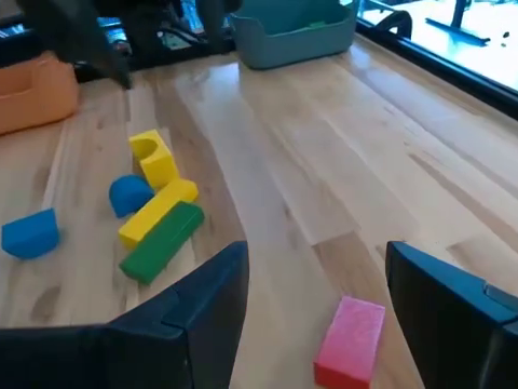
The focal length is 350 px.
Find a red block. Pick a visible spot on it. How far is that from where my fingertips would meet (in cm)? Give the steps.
Where the fingertips would meet: pixel (322, 255), depth ≈ 10.9 cm
Red block: pixel (344, 360), depth ≈ 18.5 cm
Ahead = object depth - fingertip depth = 18.5 - 10.9 = 7.6 cm
Right of the fingertips ≈ 1.9 cm
Down from the fingertips ≈ 6.9 cm
Total distance = √(ahead² + right² + down²) = √(7.6² + 1.9² + 6.9²) = 10.4 cm
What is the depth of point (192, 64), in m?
0.590
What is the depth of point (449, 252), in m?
0.260
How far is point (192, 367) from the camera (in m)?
0.062
